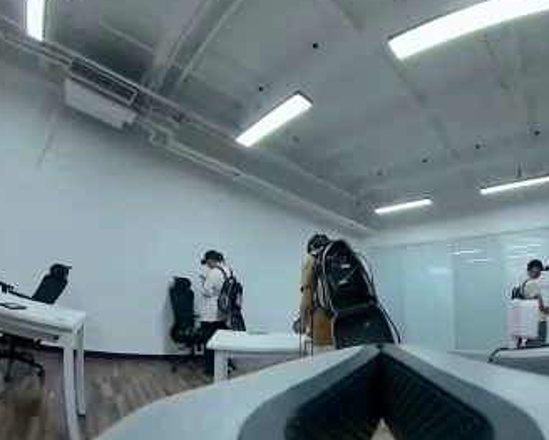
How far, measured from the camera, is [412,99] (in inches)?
107.71

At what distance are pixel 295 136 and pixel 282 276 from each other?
2.389 m

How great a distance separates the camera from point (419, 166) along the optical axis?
409.7cm

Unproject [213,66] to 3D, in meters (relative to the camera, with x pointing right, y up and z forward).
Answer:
(-0.846, 1.850, 2.997)

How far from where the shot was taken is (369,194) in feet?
17.500

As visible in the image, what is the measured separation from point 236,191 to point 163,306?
6.627ft

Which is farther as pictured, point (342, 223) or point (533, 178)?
point (342, 223)

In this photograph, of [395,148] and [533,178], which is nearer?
[533,178]

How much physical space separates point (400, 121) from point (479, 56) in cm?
145.0

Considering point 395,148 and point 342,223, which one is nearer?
point 395,148

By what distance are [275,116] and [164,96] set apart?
1876 mm

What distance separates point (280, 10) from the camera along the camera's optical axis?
2.147m

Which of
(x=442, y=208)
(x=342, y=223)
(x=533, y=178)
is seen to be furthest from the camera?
(x=342, y=223)

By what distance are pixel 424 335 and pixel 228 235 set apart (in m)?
4.015

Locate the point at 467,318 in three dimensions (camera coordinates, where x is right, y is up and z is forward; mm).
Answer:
(3325, -1851, 3421)

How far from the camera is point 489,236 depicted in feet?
11.396

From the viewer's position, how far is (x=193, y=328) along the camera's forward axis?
3236 mm

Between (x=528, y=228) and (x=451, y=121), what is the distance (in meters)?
2.514

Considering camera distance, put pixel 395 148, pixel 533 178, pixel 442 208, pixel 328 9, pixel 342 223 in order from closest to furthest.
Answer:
1. pixel 328 9
2. pixel 533 178
3. pixel 395 148
4. pixel 442 208
5. pixel 342 223

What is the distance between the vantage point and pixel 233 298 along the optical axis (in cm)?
310.0

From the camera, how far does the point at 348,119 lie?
344.8cm

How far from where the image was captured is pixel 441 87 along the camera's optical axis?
7.941ft

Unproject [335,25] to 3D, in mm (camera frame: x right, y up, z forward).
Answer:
(463, 1959, 2158)
